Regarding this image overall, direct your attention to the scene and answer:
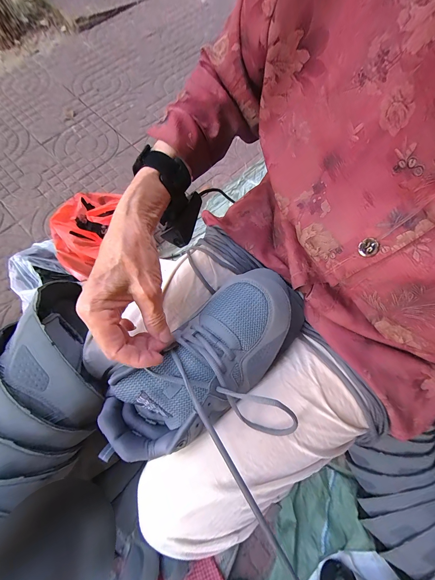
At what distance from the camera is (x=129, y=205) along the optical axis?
0.220m

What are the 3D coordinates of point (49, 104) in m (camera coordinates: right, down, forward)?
(-0.676, -0.749, 1.007)

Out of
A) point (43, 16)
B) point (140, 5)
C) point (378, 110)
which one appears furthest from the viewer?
point (140, 5)

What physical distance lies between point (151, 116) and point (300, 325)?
1.088 m

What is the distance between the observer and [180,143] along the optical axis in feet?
0.826

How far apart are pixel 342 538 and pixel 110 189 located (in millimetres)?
1165

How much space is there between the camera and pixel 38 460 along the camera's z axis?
0.812 ft

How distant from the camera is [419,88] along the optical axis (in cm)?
14.6

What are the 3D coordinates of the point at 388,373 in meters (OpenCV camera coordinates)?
(0.190, 0.093, 0.278)

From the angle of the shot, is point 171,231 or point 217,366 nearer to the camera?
point 217,366

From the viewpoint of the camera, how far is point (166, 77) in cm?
110.3

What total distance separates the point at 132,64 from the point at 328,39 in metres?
1.341

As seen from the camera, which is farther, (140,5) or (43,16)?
(140,5)

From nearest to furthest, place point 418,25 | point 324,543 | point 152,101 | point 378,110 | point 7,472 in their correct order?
1. point 418,25
2. point 378,110
3. point 7,472
4. point 324,543
5. point 152,101

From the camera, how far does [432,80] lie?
139mm

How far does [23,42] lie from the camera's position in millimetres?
1092

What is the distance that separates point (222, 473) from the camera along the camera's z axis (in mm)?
247

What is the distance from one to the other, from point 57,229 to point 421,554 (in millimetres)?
972

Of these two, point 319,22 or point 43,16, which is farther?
point 43,16

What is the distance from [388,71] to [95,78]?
133.5cm

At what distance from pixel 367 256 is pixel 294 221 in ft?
0.252

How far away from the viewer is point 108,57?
1116 millimetres

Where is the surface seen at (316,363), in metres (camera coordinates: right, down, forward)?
(0.118, 0.087, 0.297)
